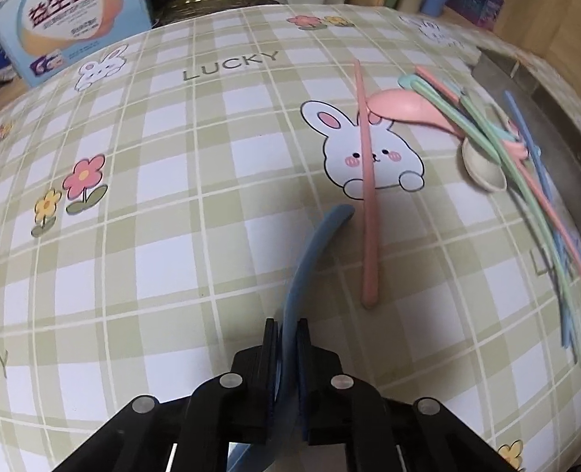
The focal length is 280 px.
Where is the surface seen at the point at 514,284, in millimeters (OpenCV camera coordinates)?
(146, 29, 140)

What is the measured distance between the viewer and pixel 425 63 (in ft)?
0.808

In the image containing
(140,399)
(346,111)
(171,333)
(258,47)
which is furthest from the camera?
(258,47)

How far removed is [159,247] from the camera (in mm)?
147

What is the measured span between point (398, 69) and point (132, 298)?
0.966 ft

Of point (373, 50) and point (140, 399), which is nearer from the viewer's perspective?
point (140, 399)

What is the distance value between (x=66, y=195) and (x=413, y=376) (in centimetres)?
25.5

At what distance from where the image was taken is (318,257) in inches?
5.63

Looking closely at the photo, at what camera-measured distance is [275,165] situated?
17.1cm

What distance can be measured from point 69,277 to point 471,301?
242 millimetres

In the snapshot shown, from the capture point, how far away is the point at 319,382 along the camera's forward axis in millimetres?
76

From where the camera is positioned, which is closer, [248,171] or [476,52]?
[248,171]

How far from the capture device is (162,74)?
0.736 feet

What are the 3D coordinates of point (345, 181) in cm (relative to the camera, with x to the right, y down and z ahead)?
(3.3, -3.3, 16.7)

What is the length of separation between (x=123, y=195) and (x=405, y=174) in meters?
0.185

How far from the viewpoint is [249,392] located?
0.233 ft

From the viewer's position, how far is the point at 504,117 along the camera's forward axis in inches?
8.58

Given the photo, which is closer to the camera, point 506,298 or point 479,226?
point 506,298

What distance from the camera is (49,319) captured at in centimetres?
12.4

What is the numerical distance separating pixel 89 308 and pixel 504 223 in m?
0.273

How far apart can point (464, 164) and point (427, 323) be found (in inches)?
4.96

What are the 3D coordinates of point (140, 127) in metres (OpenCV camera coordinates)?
(-0.117, -0.087, 0.190)

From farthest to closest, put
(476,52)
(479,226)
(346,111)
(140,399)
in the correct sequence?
1. (476,52)
2. (346,111)
3. (479,226)
4. (140,399)
